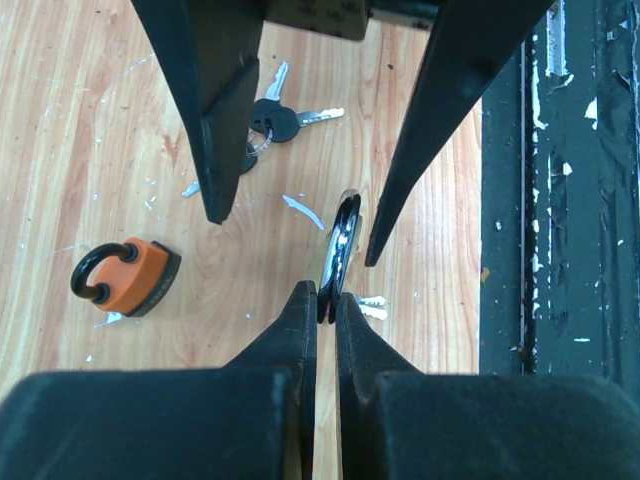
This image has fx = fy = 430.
Q: Which side of the fingers is the orange padlock near 139,269 on, and how far over?
a: left by 0.10 m b: right by 0.10 m
A: a
Q: Quick one: is the silver key near 274,90 leftward of the tool tip?
a: No b: Yes
A: b
Q: What is the forward (approach-axis) distance from the jaw tips to the silver key near 274,90?
a: 0.09 m b: 0.13 m c: 0.18 m
A: c
